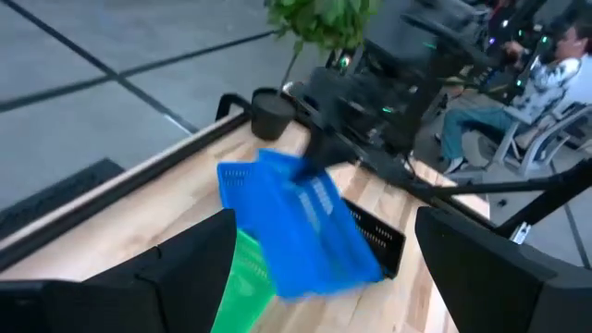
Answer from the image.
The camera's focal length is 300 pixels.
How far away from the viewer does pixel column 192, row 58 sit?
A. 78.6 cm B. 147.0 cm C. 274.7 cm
C
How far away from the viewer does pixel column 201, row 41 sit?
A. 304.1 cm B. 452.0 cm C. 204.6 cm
A
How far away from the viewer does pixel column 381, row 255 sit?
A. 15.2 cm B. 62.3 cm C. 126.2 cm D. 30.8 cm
B
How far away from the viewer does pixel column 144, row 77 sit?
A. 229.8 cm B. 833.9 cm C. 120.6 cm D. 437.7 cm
A
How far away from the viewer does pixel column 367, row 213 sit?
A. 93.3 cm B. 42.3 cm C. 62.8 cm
C
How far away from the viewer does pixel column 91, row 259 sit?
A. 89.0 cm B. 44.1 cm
B
